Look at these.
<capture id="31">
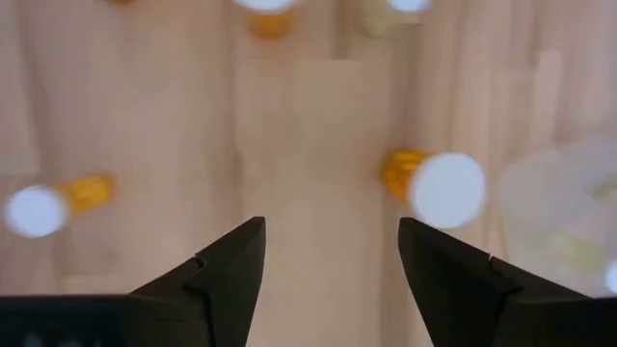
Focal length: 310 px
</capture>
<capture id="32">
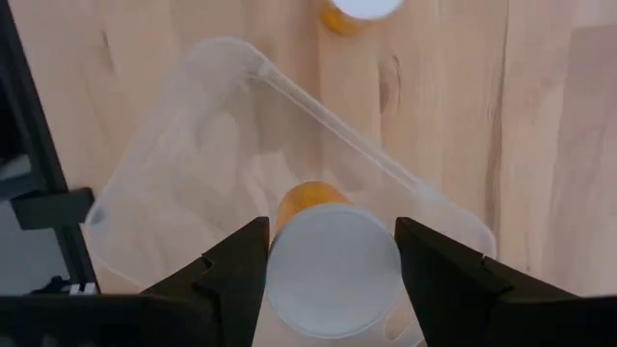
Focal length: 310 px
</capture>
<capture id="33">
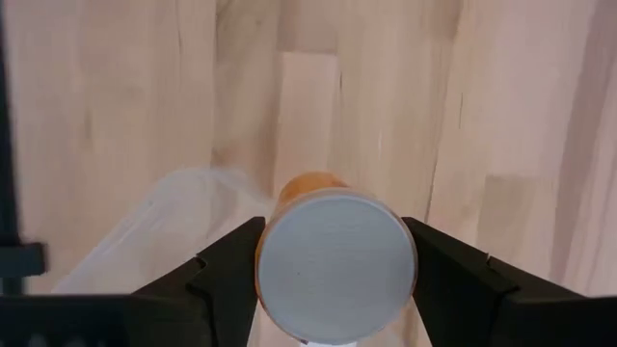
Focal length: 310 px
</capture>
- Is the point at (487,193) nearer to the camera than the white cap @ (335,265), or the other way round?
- the white cap @ (335,265)
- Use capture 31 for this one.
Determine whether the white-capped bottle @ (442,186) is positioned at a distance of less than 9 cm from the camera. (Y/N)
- N
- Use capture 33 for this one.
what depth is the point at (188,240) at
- about 25.6 cm
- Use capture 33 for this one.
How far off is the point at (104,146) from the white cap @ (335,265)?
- about 23.0 cm
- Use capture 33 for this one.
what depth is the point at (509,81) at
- about 25.1 cm
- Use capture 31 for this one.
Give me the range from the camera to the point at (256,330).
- about 25.7 cm
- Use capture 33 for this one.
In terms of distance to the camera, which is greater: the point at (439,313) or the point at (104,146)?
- the point at (104,146)
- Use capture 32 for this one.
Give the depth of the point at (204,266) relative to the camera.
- about 6.8 cm
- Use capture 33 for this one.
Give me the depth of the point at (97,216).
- about 24.8 cm
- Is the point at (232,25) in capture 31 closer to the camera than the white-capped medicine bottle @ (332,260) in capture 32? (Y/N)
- N
